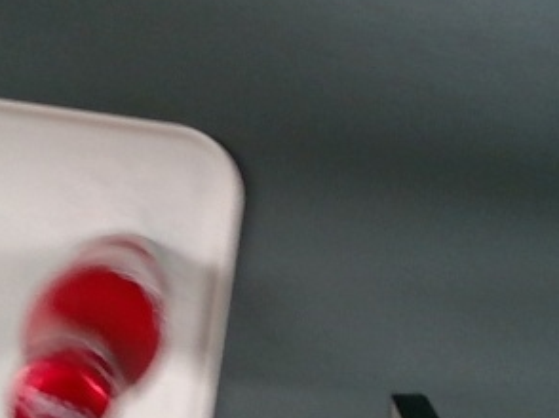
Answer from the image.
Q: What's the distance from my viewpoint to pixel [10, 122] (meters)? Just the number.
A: 0.359
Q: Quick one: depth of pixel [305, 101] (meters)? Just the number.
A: 0.387
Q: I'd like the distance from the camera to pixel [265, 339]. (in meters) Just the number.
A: 0.392
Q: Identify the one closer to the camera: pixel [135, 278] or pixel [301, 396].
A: pixel [135, 278]
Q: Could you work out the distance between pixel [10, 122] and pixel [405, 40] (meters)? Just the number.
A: 0.212
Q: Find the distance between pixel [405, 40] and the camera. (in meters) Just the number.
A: 0.395
